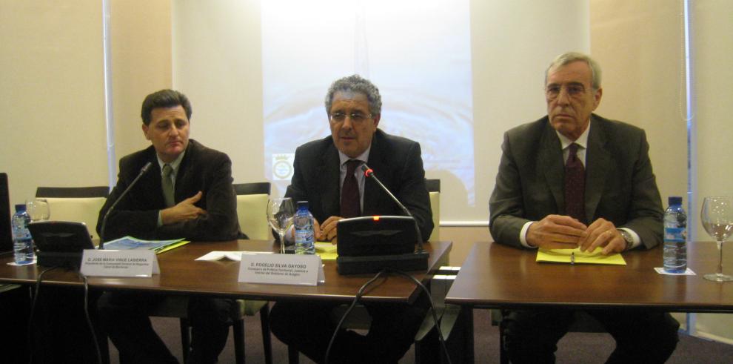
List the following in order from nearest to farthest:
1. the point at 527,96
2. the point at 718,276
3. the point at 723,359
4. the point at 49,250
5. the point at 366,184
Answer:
the point at 718,276 → the point at 49,250 → the point at 366,184 → the point at 723,359 → the point at 527,96

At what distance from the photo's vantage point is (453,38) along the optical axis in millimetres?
3893

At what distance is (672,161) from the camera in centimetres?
313

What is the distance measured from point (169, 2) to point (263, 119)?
117 cm

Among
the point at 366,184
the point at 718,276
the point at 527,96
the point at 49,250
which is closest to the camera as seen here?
the point at 718,276

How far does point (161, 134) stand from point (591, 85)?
1.88 metres

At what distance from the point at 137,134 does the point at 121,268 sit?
2838 millimetres

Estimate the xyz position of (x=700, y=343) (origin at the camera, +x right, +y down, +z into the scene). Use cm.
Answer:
(184, 89, 296)

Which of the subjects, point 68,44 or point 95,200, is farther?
point 68,44

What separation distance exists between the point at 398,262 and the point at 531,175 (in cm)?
78

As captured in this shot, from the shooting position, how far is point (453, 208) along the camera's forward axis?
13.1 feet

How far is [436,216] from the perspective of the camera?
2639mm

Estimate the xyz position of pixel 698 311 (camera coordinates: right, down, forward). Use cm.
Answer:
(70, 27, 113)

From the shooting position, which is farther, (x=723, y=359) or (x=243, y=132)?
(x=243, y=132)

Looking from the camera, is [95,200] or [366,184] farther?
[95,200]

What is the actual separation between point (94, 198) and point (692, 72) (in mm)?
3348

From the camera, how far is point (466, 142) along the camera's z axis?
394cm

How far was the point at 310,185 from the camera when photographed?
2.31 meters

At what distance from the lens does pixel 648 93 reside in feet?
10.5

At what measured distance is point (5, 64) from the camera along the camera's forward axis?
3650 millimetres

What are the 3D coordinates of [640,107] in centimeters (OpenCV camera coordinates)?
(164, -45, 322)

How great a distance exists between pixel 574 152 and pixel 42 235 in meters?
1.89

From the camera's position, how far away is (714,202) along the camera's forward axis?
1438 millimetres
